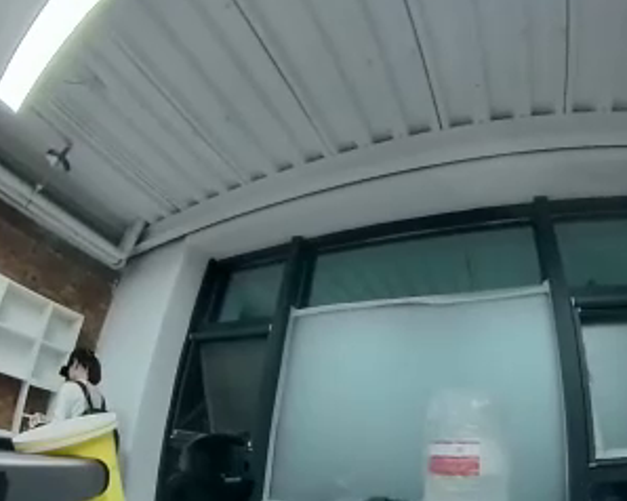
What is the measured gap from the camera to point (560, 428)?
1003 millimetres

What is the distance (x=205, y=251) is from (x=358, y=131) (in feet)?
5.482

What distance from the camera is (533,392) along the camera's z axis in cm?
116.4

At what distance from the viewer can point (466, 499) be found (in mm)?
607

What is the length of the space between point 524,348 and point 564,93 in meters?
1.449

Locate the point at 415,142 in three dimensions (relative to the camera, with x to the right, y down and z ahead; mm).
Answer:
(597, -690, 1942)

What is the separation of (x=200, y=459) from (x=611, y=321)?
196.0 centimetres

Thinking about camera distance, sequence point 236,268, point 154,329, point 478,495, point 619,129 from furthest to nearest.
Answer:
1. point 236,268
2. point 154,329
3. point 619,129
4. point 478,495

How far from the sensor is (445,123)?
1.844 meters

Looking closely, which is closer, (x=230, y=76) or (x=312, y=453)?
(x=312, y=453)

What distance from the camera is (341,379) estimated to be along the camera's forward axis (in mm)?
1719

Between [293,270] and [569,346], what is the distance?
1812 millimetres

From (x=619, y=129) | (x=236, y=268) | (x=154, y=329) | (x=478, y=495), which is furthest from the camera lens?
(x=236, y=268)

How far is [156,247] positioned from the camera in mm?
3129

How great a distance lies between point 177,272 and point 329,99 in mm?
1749

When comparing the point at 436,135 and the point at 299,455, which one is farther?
the point at 436,135

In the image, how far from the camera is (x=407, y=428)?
4.509 ft

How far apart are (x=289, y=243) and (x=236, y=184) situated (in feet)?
2.038

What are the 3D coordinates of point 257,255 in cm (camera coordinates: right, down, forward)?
(-46.9, 3.7, 278.3)

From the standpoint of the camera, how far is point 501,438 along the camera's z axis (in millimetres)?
683

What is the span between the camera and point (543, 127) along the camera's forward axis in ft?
5.112

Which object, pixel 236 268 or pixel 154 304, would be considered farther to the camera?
pixel 236 268

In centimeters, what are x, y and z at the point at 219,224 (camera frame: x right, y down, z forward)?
(-75.1, -22.3, 267.8)
